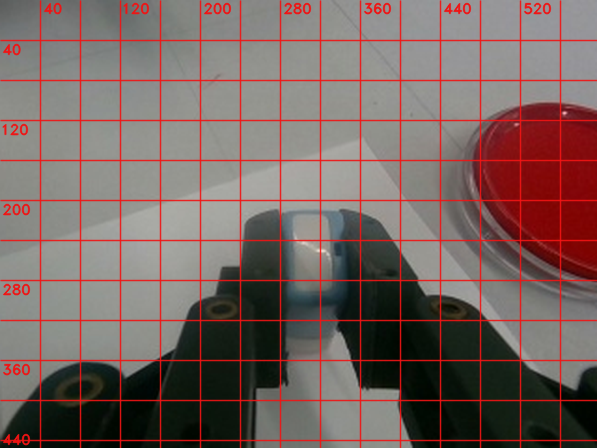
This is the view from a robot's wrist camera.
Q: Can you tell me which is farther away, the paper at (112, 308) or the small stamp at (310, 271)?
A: the paper
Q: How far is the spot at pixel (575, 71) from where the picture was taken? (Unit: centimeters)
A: 20.2 centimeters
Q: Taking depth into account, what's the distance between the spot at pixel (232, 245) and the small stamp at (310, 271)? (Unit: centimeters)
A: 7.1 centimeters
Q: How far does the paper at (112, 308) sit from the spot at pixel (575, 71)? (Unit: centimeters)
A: 23.0 centimeters
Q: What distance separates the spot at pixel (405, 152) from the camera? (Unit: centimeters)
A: 17.1 centimeters
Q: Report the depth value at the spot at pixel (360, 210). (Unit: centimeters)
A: 15.4 centimeters
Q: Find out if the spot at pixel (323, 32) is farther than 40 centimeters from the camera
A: nope
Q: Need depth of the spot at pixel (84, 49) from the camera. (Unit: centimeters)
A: 18.9 centimeters
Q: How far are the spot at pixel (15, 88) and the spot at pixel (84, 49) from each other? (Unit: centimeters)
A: 3.7 centimeters
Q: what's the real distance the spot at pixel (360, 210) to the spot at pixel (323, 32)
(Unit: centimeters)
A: 10.6 centimeters
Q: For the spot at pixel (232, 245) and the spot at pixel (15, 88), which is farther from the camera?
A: the spot at pixel (15, 88)
